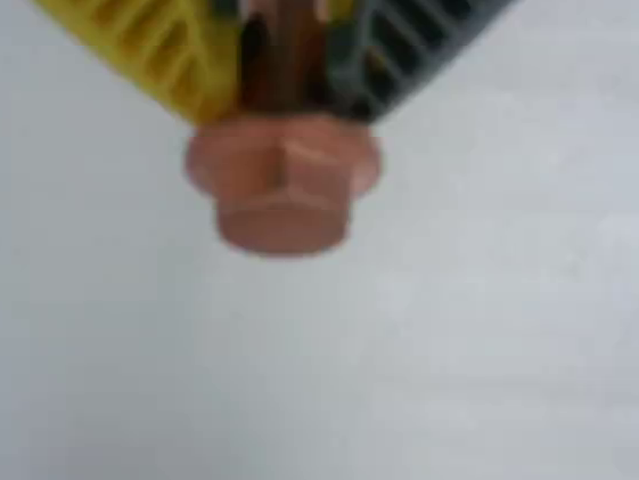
the surface at (112, 279) observed depth: 21 cm
depth at the surface at (574, 336): 23 cm
depth of the surface at (65, 265): 21 cm
